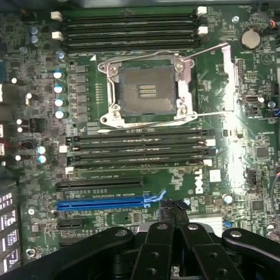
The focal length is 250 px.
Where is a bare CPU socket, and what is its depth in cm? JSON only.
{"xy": [146, 92], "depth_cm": 26.4}
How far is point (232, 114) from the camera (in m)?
0.270
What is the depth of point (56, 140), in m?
0.262
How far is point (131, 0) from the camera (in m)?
0.255
